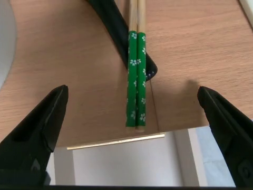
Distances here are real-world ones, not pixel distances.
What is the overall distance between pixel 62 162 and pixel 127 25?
39.1 cm

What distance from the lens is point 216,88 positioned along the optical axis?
0.163 metres

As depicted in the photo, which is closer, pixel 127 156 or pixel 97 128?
pixel 97 128

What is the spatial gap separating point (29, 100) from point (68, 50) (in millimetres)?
59

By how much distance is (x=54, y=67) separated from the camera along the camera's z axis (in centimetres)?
16.2

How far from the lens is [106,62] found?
165 millimetres

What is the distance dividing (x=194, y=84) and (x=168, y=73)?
0.027 m

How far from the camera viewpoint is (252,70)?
167 mm

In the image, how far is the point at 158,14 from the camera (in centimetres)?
17.6

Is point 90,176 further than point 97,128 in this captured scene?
Yes

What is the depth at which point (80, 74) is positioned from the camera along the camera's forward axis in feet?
0.530

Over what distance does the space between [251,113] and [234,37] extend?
0.076 metres

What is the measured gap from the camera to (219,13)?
17.9cm

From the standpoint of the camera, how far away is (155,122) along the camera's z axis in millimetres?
156

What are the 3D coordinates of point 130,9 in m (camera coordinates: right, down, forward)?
(0.004, -0.079, 0.158)

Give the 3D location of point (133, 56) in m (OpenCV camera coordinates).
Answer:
(0.006, -0.032, 0.144)

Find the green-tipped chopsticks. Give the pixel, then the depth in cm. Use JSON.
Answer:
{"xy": [136, 79], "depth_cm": 14.0}
